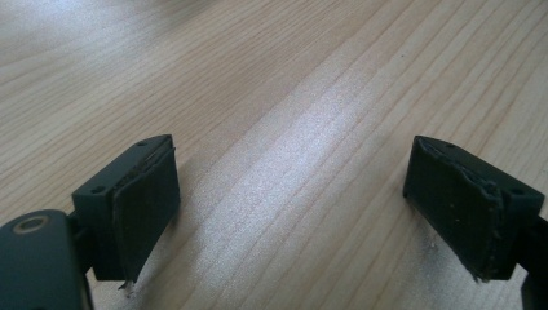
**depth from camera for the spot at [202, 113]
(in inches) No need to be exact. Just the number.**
5

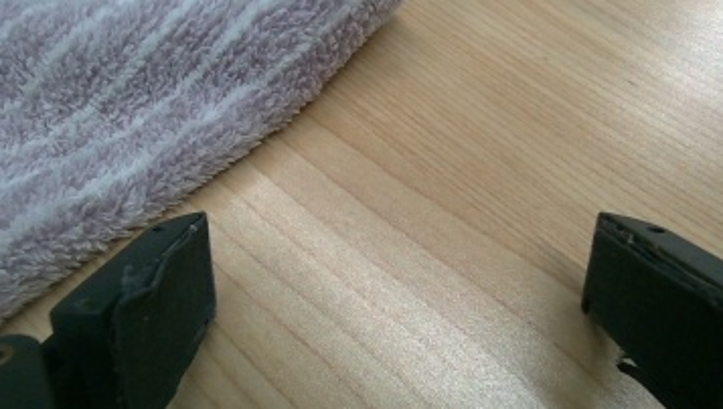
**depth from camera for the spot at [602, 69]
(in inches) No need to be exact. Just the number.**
5

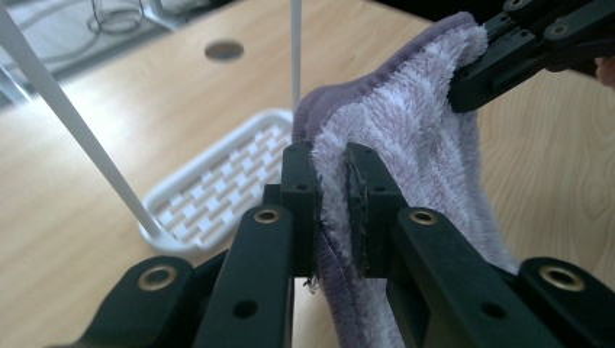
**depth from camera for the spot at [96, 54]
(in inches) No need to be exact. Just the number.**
58

